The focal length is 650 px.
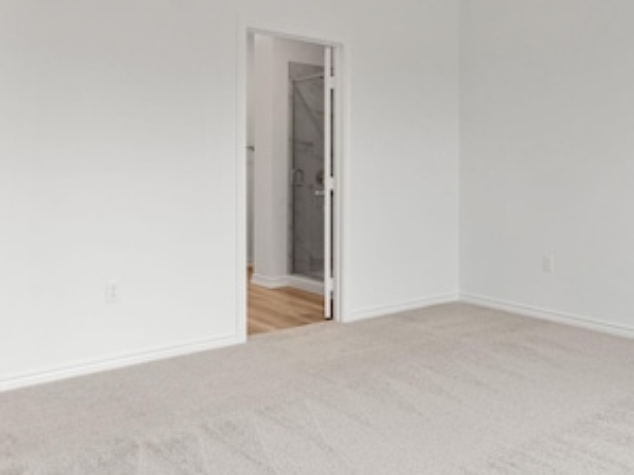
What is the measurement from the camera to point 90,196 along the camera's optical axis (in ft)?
12.3

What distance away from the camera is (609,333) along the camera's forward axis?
14.1 feet

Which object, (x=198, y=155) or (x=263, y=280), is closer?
(x=198, y=155)

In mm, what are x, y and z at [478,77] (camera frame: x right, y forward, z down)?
(1341, 5154, -1327)

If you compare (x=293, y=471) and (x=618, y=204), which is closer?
(x=293, y=471)

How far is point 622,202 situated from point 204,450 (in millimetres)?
3046

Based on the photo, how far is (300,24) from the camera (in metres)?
4.40

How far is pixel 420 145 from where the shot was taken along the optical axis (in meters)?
5.15

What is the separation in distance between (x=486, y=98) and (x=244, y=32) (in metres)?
2.07

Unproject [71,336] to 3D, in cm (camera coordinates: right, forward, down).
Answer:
(-129, 378, 51)

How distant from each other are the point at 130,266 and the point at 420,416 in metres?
1.89

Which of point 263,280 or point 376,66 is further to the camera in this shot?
point 263,280

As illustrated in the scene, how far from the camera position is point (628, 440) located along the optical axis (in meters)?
2.65

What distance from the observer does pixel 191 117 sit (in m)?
4.03

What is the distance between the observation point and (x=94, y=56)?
12.1 ft

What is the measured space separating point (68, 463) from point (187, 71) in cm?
225

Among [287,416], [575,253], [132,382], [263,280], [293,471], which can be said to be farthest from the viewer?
[263,280]

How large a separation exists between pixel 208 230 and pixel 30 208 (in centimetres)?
100

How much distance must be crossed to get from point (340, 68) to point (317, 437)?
280 cm

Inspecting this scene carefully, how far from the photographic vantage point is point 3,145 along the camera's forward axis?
348cm

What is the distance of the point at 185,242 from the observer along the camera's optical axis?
410 cm

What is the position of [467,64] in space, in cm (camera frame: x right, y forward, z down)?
(127, 524, -146)

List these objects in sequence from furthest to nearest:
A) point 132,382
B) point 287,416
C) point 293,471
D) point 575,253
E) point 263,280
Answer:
1. point 263,280
2. point 575,253
3. point 132,382
4. point 287,416
5. point 293,471
